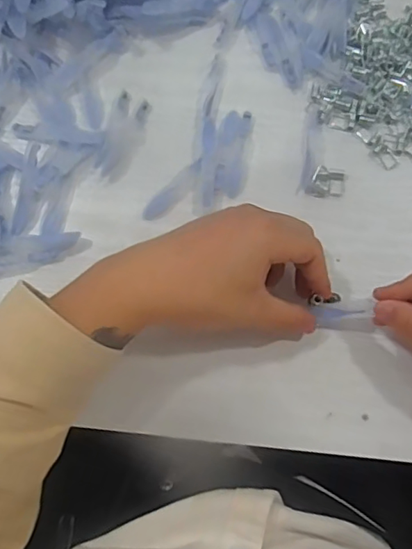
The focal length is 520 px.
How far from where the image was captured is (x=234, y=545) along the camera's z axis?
0.406m

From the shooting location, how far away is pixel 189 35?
0.477 meters

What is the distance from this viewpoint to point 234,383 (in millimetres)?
408

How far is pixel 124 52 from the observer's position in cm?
47.6

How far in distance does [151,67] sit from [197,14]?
6.6 cm

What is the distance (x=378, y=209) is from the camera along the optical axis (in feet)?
1.407

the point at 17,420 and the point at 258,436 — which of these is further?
the point at 258,436

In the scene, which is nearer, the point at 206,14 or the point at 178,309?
the point at 178,309

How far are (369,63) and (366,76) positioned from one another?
0.012 meters

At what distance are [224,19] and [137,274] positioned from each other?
0.273 m

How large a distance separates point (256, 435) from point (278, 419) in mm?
20

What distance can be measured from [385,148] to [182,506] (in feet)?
1.095

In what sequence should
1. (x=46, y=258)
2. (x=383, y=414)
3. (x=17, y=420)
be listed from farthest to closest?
(x=46, y=258) → (x=383, y=414) → (x=17, y=420)

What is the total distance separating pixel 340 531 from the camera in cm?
42.2

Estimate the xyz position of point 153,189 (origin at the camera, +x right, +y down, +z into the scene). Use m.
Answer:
(-0.044, -0.072, 0.442)

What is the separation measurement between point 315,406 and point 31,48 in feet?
1.298

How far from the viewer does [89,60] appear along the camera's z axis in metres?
0.461

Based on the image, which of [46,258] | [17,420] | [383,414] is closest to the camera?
[17,420]

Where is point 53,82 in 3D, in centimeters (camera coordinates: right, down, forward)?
(-13.5, -17.2, 46.8)

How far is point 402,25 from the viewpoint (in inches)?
17.86

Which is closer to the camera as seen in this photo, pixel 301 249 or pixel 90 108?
pixel 301 249

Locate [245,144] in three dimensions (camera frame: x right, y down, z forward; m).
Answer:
(0.035, -0.113, 0.446)

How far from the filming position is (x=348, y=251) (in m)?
0.424
